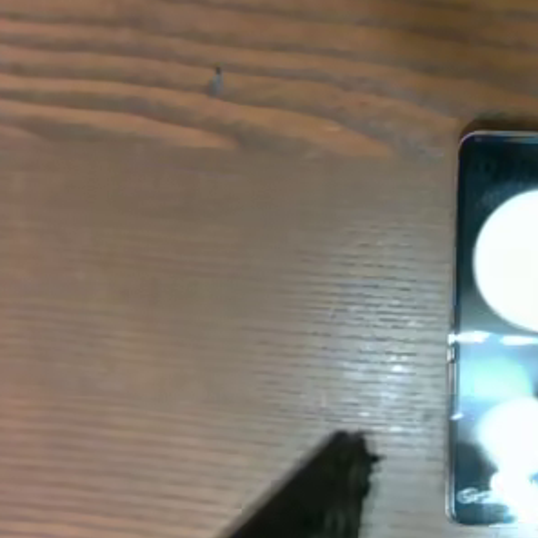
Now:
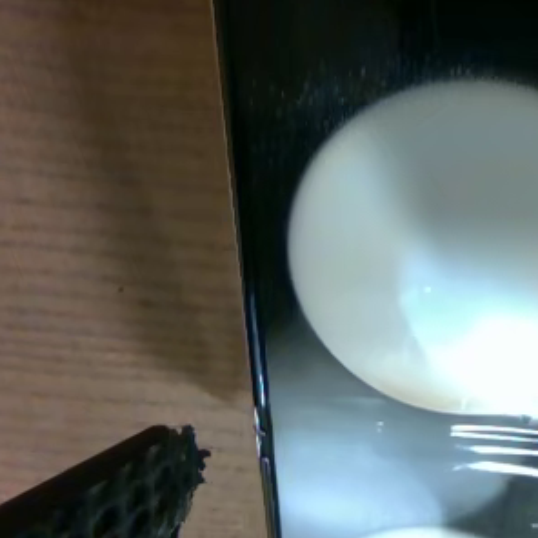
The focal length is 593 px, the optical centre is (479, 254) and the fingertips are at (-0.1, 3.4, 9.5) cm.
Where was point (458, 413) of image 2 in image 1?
out of view
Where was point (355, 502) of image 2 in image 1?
[494, 384]
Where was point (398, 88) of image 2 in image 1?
[520, 194]
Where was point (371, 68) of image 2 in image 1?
[510, 186]
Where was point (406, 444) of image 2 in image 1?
[518, 350]
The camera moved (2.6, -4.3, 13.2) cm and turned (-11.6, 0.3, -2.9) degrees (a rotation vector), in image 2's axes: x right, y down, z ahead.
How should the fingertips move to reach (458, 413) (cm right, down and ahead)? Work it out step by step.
Same point in image 1: out of view, so can't triangulate
Depth by eye ≈ 10.1 cm
Right of the camera = (x − centre x) × depth ÷ focal length = (458 − 479) × 10.1 ÷ 593 = -0.4 cm
Down from the camera = (y − centre y) × depth ÷ focal length = (413 − 254) × 10.1 ÷ 593 = 2.7 cm
From the fingertips = (right, down, depth) − fingertips = (-0.4, 2.7, 10.1) − (-0.1, 3.4, 9.5) = (-0.3, -0.7, 0.6) cm
Between the fingers? maybe
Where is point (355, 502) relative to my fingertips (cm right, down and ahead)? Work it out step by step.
Same point in image 1: (494, 384)
Lens distortion: small
With the camera's turn undone = (494, 384) rotated by (11.6, -0.3, 2.9) degrees = (487, 262)
Disparity in y = 262 − 502 = -240 px
Pixels from centre = 262 − 254 = 8 px
Depth = (focal length × move down − pixels from centre × move ahead) ÷ disparity = (593 × (-4.3) − 8 × 13.2) ÷ (-240) = (-2549.9 − 105.6) ÷ (-240) = -2655.5 ÷ (-240) = 11.1 cm
Right of the camera = (x − centre x) × depth ÷ focal length = (355 − 479) × 11.1 ÷ 593 = -2.3 cm
Down from the camera = (y − centre y) × depth ÷ focal length = (502 − 254) × 11.1 ÷ 593 = 4.6 cm
From the fingertips = (right, down, depth) − fingertips = (-2.3, 4.6, 11.1) − (-0.1, 3.4, 9.5) = (-2.2, 1.2, 1.6) cm
Between the fingers? no
